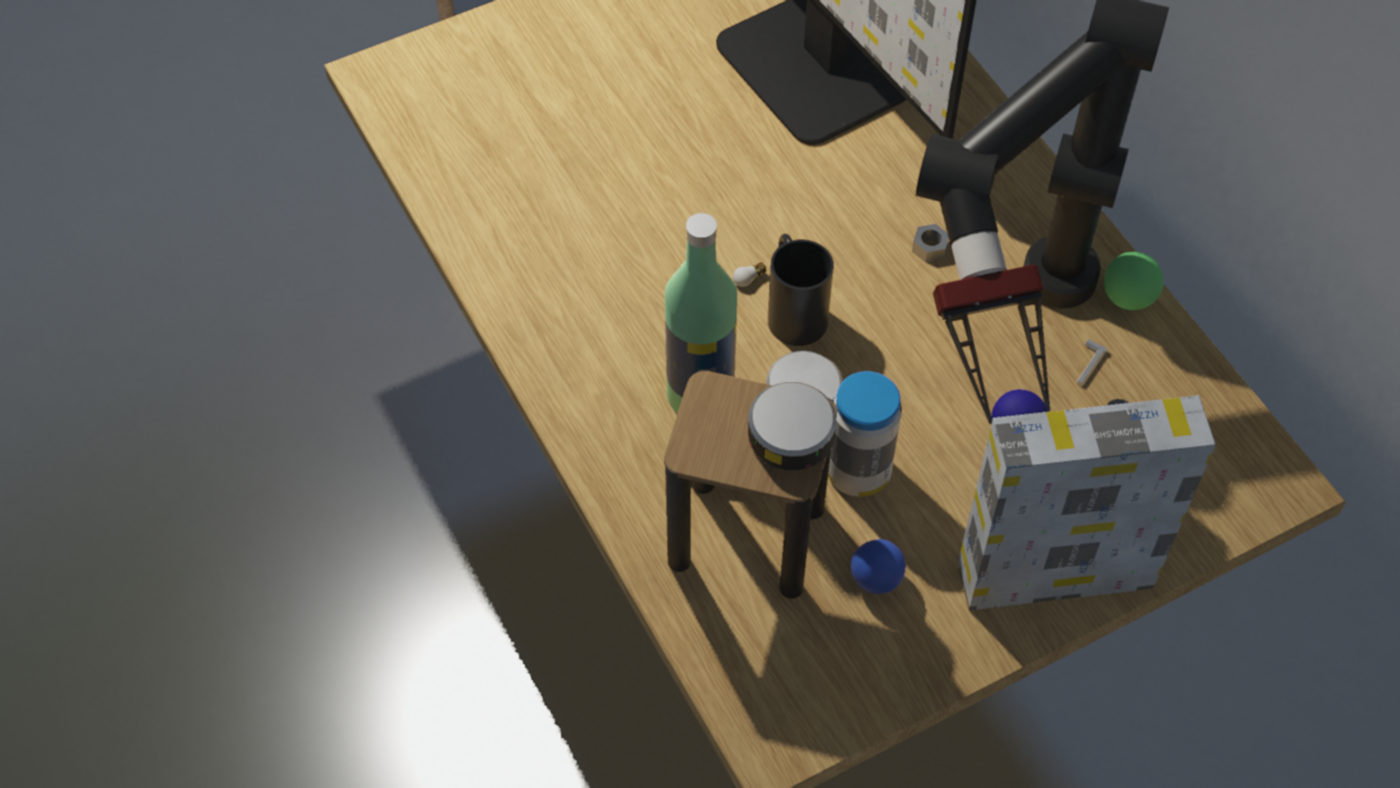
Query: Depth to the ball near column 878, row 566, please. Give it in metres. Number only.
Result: 1.94
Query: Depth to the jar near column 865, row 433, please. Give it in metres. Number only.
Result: 1.94
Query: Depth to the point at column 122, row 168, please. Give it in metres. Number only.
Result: 3.13
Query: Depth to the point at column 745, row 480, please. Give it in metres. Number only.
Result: 1.83
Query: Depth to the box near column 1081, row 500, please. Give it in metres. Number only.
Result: 1.81
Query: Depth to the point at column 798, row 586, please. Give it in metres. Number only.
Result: 1.96
